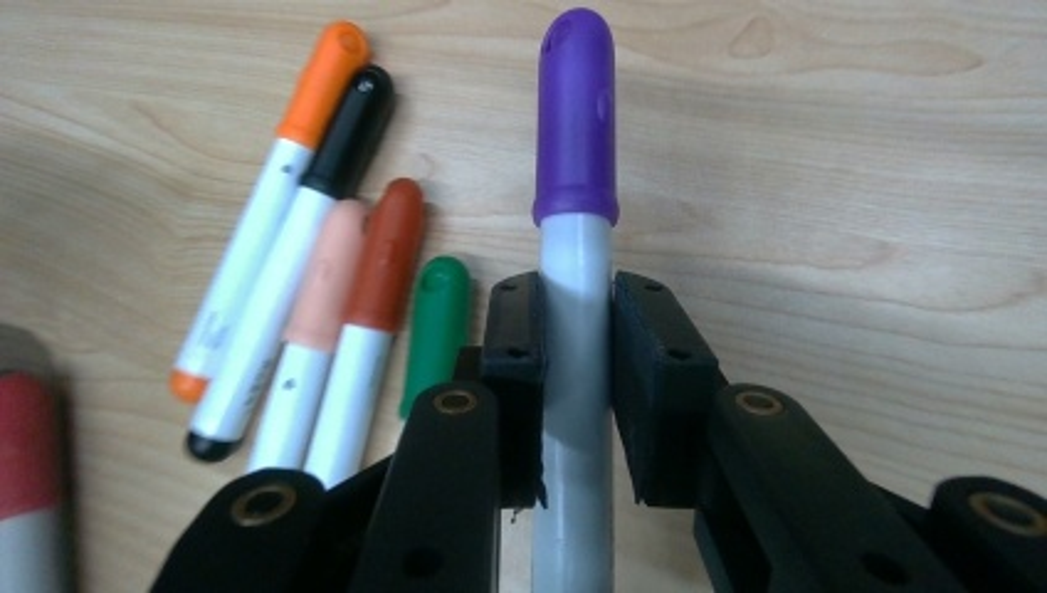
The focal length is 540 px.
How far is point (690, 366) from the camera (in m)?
0.074
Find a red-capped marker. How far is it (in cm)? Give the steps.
Location: (376, 305)
Edges: (343, 326), (391, 338)
Span in the image = sqrt((391 - 343)^2 + (338 - 326)^2) = 49 px
Physical span: about 1.4 cm
Distance = focal length * physical span / span in the image = 540 * 1.4 / 49 = 15.4 cm
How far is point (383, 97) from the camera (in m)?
0.175
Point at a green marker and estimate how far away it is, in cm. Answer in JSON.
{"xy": [440, 300], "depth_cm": 15.0}
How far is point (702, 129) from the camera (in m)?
0.158
